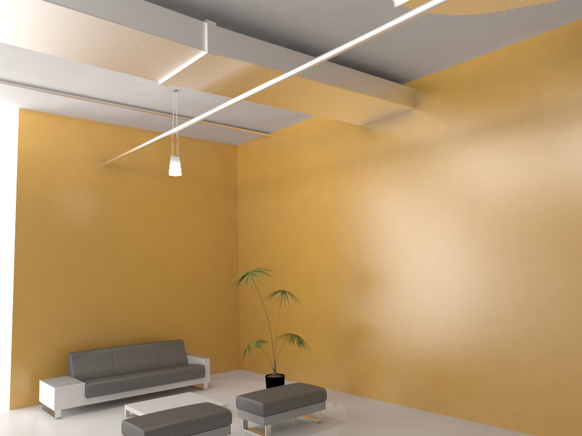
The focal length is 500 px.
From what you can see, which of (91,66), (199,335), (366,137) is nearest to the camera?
(91,66)

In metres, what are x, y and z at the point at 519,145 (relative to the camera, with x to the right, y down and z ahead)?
(2.67, -0.84, 5.87)

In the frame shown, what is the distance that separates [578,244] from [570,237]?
106 millimetres

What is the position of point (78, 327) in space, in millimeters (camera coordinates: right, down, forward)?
(-3375, 1739, 8013)

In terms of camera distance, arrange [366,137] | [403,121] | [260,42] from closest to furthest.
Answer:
[260,42]
[403,121]
[366,137]

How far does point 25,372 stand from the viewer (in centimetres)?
747

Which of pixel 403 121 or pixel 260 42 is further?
pixel 403 121

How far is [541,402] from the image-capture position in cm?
555

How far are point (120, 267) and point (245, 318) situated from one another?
2.63 meters

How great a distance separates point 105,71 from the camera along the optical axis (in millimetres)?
6472

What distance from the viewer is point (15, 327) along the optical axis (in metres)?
7.43

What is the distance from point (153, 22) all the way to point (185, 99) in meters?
3.07

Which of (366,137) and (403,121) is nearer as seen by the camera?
(403,121)

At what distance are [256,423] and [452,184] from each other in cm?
393

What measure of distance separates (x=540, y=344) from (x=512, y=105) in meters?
2.77

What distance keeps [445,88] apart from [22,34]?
4.94 meters

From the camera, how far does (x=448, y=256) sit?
6510 millimetres

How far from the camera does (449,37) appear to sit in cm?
578

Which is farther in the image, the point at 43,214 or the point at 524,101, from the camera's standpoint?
the point at 43,214

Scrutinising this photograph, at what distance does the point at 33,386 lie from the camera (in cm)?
751

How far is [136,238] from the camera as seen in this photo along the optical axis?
8776mm

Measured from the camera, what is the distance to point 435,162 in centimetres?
673

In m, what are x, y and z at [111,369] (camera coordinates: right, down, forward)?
(-2.78, 2.34, 7.79)
